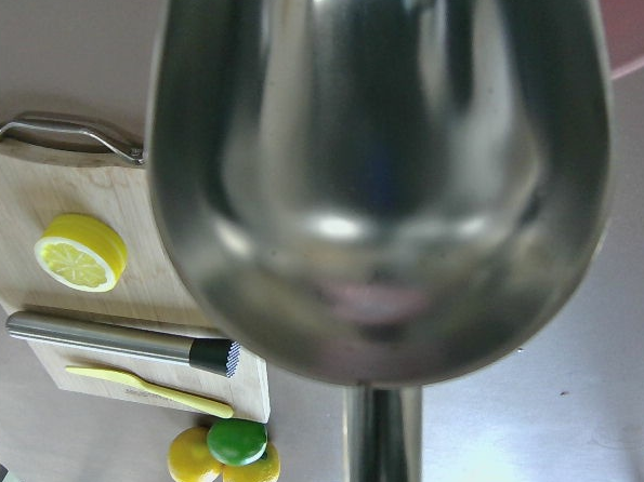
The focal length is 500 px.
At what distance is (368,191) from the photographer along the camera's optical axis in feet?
0.291

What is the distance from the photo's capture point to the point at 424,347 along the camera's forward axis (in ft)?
0.288

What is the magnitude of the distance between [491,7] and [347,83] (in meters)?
0.030

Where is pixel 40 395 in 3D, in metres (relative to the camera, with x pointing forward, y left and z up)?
(0.623, 0.348, -0.191)

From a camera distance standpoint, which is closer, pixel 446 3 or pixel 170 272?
pixel 446 3

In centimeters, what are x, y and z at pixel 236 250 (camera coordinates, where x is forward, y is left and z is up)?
(9.2, 1.6, -0.2)

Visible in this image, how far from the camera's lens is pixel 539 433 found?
0.490 meters

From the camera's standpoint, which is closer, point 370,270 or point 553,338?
point 370,270

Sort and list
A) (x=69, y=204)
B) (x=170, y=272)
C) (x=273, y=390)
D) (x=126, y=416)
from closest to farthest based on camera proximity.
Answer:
(x=69, y=204) < (x=170, y=272) < (x=273, y=390) < (x=126, y=416)

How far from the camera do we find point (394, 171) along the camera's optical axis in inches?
3.51

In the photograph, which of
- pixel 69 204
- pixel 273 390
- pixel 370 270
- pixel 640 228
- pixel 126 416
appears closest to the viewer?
pixel 370 270

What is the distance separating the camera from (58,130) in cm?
31.1

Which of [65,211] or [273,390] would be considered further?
[273,390]

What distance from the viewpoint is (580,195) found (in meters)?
0.107

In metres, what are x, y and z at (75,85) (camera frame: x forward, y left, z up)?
(0.299, 0.146, 0.092)

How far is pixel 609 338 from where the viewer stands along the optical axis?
14.75 inches

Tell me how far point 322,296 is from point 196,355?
35.1 cm

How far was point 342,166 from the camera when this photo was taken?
9.0 centimetres

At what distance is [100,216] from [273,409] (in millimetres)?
298

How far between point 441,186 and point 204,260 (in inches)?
1.83

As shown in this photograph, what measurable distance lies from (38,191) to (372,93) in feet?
1.055

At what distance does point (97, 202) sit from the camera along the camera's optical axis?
33.9cm

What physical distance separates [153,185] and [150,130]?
0.011 m
